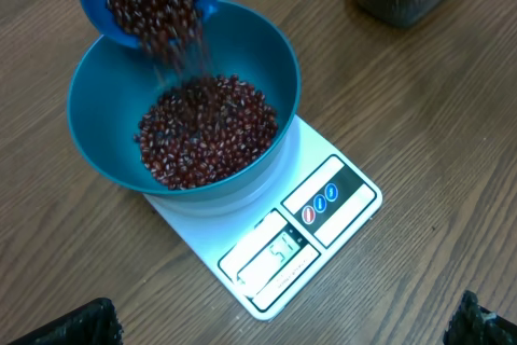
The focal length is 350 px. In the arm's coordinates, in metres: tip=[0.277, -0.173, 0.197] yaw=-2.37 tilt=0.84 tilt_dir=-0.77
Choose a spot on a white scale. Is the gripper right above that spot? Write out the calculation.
White scale: pixel (265, 233)
Spot straight below the gripper: (297, 331)
Offset right in the image ≈ -0.027 m
Offset up in the image ≈ 0.076 m
Image right, in the arm's axes = (cos(yaw), sin(yaw)) = (cos(-2.37), sin(-2.37)) = (-0.717, -0.697)
Image up, in the arm's axes = (-sin(yaw), cos(yaw)) = (0.697, -0.717)
Move = offset right * image right + offset up * image up = -0.027 * (-0.717, -0.697) + 0.076 * (0.697, -0.717) = (0.072, -0.036) m
Target = tip + move = (0.277, -0.173) + (0.072, -0.036) = (0.349, -0.209) m
Distance to move = sqrt(0.072^2 + (-0.036)^2) = 0.080 m
Lined up (within 0.02 m)? 0.080 >= 0.02, so no
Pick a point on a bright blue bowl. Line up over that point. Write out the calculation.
Bright blue bowl: pixel (120, 82)
Spot straight below the gripper: (297, 331)
Offset right in the image ≈ -0.147 m
Offset up in the image ≈ 0.190 m
Image right, in the arm's axes = (cos(yaw), sin(yaw)) = (cos(-2.37), sin(-2.37)) = (-0.717, -0.697)
Image up, in the arm's axes = (-sin(yaw), cos(yaw)) = (0.697, -0.717)
Move = offset right * image right + offset up * image up = -0.147 * (-0.717, -0.697) + 0.190 * (0.697, -0.717) = (0.238, -0.034) m
Target = tip + move = (0.277, -0.173) + (0.238, -0.034) = (0.515, -0.207) m
Distance to move = sqrt(0.238^2 + (-0.034)^2) = 0.240 m
Lined up to begin with (within 0.02 m)? 0.240 >= 0.02, so no
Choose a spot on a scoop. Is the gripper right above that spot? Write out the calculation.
Scoop: pixel (100, 16)
Spot straight below the gripper: (297, 331)
Offset right in the image ≈ -0.121 m
Offset up in the image ≈ 0.179 m
Image right, in the arm's axes = (cos(yaw), sin(yaw)) = (cos(-2.37), sin(-2.37)) = (-0.717, -0.697)
Image up, in the arm's axes = (-sin(yaw), cos(yaw)) = (0.697, -0.717)
Move = offset right * image right + offset up * image up = -0.121 * (-0.717, -0.697) + 0.179 * (0.697, -0.717) = (0.212, -0.044) m
Target = tip + move = (0.277, -0.173) + (0.212, -0.044) = (0.489, -0.217) m
Distance to move = sqrt(0.212^2 + (-0.044)^2) = 0.217 m
Lined up (within 0.02 m)? 0.217 >= 0.02, so no
